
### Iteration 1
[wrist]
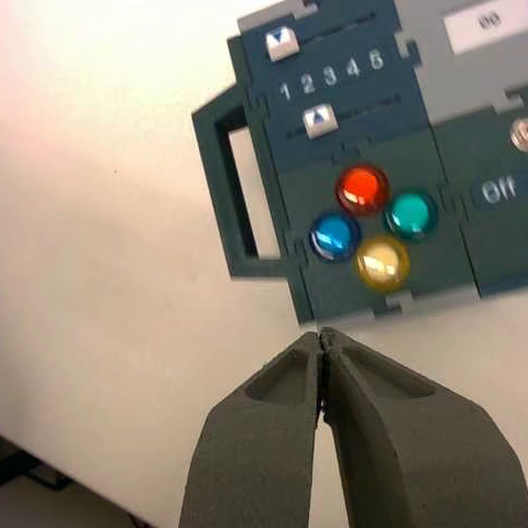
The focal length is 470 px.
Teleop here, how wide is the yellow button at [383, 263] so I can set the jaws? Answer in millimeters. 32 mm

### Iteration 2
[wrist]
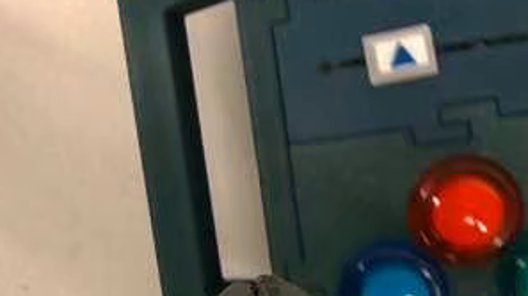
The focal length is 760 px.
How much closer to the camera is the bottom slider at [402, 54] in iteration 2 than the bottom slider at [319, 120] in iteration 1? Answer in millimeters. 73 mm
